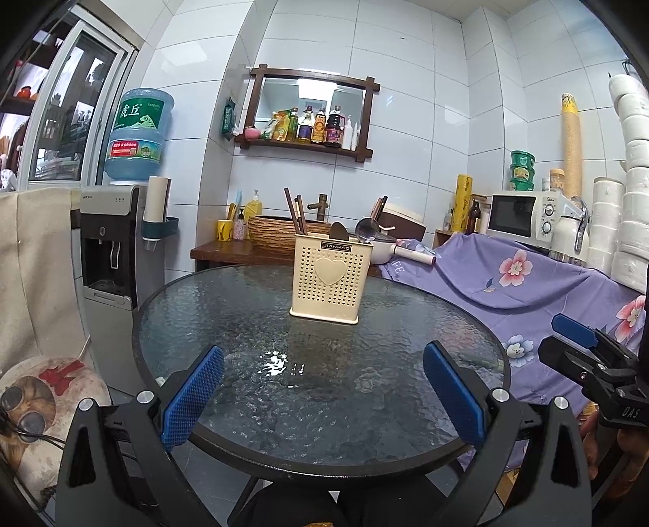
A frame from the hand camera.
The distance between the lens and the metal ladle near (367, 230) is 465 millimeters.
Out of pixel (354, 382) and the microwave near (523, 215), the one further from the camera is the microwave near (523, 215).
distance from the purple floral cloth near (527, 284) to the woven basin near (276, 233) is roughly 1000 millimeters
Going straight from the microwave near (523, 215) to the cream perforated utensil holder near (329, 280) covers 1000 millimeters.
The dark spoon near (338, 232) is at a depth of 458 millimeters.
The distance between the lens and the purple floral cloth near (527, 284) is 680 millimeters.
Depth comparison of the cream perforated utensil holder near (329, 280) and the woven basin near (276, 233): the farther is the woven basin.
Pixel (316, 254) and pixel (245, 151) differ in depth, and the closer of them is pixel (316, 254).
